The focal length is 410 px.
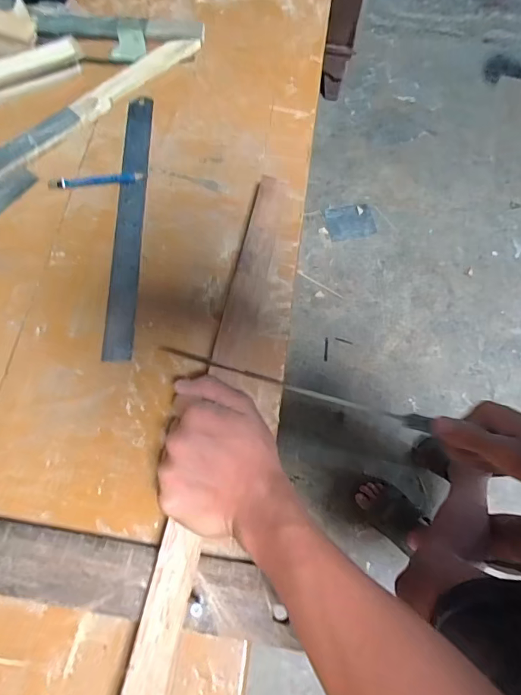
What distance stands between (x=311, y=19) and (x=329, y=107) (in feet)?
3.49

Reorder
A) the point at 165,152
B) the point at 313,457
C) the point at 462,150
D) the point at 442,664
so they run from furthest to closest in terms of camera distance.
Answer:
the point at 462,150, the point at 313,457, the point at 165,152, the point at 442,664

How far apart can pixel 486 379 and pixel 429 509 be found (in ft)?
1.34

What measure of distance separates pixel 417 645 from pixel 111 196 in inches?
17.88

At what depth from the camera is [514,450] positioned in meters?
0.33

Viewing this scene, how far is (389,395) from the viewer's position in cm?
119.5

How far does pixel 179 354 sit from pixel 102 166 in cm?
24.1

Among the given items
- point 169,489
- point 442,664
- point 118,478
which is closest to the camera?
point 442,664

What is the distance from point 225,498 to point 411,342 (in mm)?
1060

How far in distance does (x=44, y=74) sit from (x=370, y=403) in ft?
3.35

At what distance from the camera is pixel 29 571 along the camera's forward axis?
30.7cm

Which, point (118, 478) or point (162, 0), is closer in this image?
point (118, 478)

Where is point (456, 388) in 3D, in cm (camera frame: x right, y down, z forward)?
(56.8, 12.0, 119.7)

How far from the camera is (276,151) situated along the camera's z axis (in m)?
0.47

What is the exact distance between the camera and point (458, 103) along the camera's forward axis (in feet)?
5.09

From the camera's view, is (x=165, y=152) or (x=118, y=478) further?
(x=165, y=152)

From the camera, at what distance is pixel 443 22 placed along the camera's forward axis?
1640mm

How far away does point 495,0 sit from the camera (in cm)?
166.4

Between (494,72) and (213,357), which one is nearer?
(213,357)

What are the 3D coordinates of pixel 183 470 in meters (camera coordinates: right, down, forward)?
(-0.055, 0.089, 0.297)

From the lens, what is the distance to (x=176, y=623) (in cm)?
29.2

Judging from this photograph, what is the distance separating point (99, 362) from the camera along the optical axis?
14.93 inches

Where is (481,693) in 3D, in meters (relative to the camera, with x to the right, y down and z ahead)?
(0.100, 0.157, 0.187)
